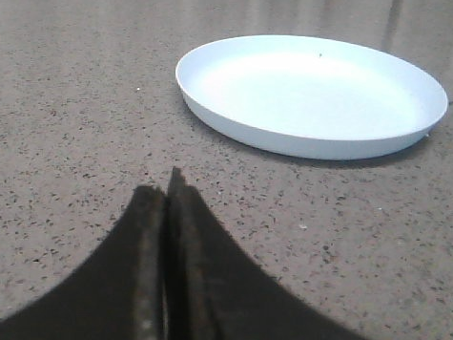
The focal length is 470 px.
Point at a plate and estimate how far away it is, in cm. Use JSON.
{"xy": [313, 97], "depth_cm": 35.3}
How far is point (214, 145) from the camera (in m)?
0.29
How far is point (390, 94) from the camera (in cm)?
35.4
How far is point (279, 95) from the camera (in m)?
0.36
